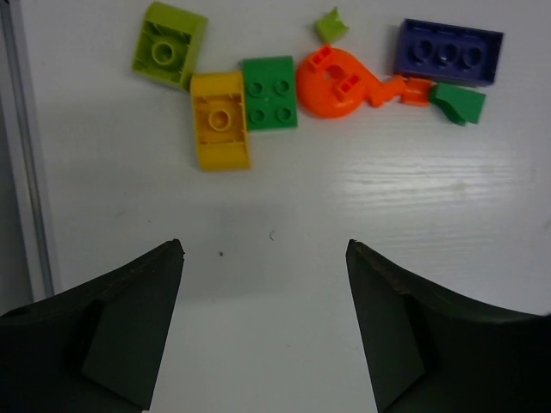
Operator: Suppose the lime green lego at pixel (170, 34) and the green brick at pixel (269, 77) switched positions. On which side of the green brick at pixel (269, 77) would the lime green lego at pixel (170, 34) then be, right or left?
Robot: right
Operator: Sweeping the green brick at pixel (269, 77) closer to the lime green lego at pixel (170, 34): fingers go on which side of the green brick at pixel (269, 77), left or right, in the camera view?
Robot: right
